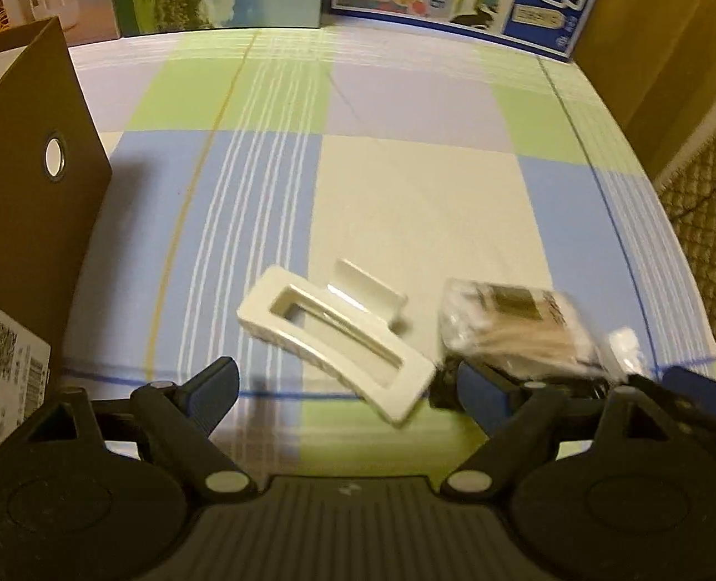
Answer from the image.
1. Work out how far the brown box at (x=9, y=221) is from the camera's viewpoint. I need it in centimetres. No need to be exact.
12 cm.
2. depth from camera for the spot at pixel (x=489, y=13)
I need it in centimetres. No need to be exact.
35 cm.
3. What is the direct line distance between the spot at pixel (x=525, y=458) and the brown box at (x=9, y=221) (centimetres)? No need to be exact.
19 cm.
